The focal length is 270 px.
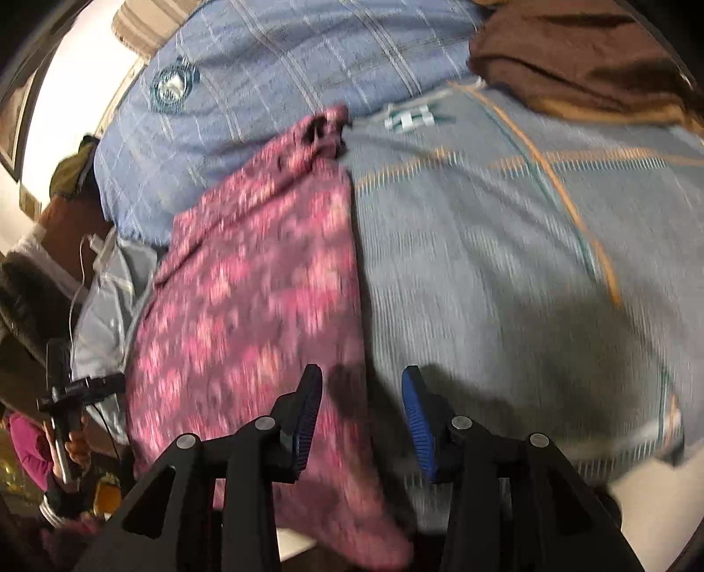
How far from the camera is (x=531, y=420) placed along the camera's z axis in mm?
88

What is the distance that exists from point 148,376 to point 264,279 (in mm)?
251

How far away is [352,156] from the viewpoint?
0.248m

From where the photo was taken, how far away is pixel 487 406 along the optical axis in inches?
4.01

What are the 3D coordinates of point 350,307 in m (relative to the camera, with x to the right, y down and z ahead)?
(-0.003, 0.005, 0.157)

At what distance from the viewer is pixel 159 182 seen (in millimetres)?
478

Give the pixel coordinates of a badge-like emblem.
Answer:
(172, 86)

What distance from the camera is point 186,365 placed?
23.0 cm

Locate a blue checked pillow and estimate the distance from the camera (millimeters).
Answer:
[273, 79], 337 millimeters

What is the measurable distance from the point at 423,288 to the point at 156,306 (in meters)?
0.438

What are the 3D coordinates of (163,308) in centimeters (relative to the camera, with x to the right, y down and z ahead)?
(-29.7, 1.5, 34.3)

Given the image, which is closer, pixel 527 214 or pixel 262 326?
pixel 527 214

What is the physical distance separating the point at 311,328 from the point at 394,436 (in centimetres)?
7.9

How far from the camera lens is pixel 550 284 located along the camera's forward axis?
10.4 cm

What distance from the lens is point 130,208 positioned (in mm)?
532

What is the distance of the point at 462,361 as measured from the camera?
0.117 metres

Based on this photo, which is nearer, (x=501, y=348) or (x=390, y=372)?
(x=501, y=348)

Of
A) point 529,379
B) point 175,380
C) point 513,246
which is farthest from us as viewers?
point 175,380

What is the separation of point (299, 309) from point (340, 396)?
0.065m
